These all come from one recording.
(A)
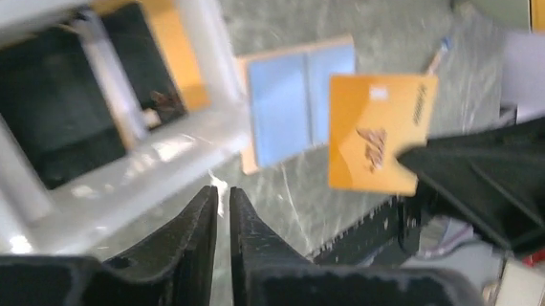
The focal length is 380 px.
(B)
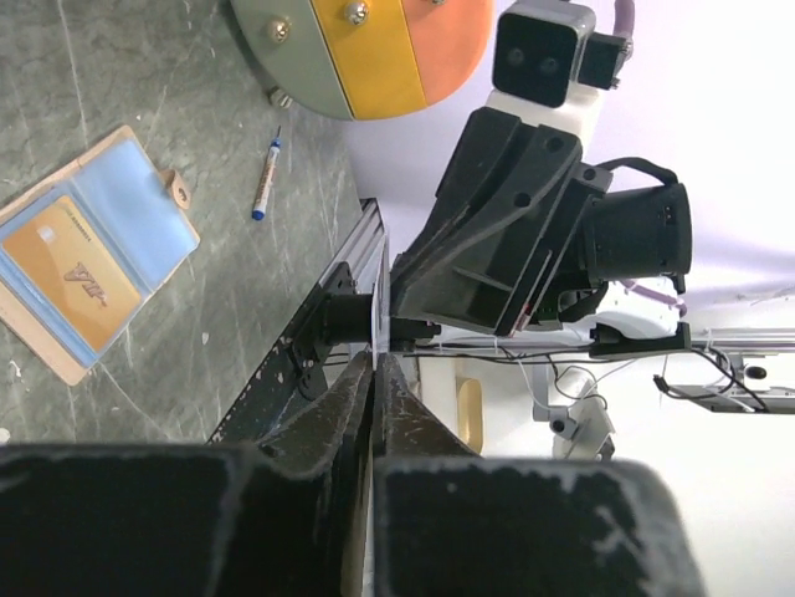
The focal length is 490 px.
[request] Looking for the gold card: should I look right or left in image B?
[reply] Left.
